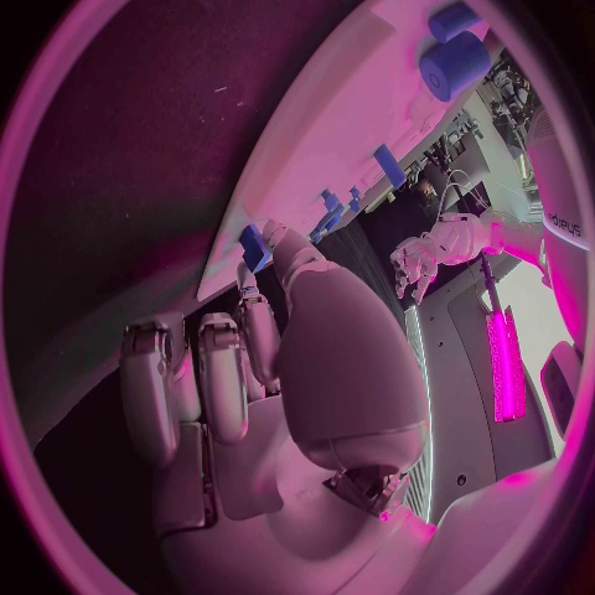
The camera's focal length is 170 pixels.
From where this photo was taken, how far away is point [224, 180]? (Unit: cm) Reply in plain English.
Relative to the camera, point [224, 180] sits at a depth of 7.9 cm.
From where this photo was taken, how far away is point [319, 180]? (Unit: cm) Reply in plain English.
Relative to the camera, point [319, 180] sits at a depth of 11.0 cm.
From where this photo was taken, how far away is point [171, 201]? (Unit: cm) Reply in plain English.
Relative to the camera, point [171, 201] sits at a depth of 6.2 cm.
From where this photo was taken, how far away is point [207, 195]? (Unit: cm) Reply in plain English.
Relative to the camera, point [207, 195] sits at a depth of 7.7 cm.
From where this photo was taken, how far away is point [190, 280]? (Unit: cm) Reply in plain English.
Relative to the camera, point [190, 280] sits at a depth of 13.1 cm.
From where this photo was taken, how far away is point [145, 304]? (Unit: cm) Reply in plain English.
Relative to the camera, point [145, 304] sits at a depth of 9.9 cm.
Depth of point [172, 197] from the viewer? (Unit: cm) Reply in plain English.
The distance between the lens and point [172, 197] is 6.1 cm.
